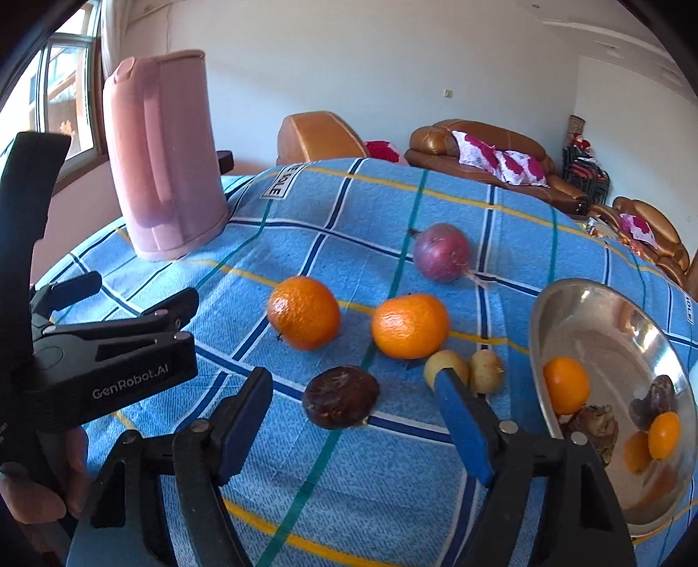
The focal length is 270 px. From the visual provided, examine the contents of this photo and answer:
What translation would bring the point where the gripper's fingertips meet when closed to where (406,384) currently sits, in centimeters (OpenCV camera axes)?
(3.2, 1.5, 2.6)

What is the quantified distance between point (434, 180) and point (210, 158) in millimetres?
253

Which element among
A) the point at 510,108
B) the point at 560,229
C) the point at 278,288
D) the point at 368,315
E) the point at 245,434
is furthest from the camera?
the point at 510,108

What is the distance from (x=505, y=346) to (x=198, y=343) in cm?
22.0

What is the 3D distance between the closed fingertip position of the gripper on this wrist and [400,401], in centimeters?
3.9

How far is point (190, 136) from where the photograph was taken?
19.8 cm

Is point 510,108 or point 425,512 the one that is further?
point 510,108

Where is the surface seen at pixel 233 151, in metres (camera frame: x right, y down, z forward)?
(-0.986, -1.237, 1.831)

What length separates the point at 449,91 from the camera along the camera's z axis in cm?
191.2

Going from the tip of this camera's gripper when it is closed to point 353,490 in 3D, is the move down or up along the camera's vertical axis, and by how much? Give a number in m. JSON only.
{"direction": "down", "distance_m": 0.056}

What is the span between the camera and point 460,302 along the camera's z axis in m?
0.210

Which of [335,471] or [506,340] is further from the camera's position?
[506,340]

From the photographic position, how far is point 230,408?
0.077 metres

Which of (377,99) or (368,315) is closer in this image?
(368,315)

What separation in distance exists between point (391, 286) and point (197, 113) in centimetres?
26.4

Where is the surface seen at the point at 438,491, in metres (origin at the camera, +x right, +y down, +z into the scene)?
(0.044, 0.096, 0.105)

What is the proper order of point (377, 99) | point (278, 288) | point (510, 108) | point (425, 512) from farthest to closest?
point (510, 108) > point (377, 99) > point (278, 288) > point (425, 512)

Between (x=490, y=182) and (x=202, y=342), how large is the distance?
2111mm

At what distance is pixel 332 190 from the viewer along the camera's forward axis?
276 mm

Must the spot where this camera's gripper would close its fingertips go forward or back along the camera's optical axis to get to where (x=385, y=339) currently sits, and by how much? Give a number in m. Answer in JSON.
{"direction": "forward", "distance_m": 0.024}

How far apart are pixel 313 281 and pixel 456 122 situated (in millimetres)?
2727

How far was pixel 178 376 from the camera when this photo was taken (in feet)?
0.290

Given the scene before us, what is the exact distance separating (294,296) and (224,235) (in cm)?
18.7

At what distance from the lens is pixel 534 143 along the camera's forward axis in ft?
7.408

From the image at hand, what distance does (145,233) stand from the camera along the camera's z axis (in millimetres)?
224

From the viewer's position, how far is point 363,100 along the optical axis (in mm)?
1844

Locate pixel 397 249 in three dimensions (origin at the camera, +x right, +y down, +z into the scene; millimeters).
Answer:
(44, -50, 255)
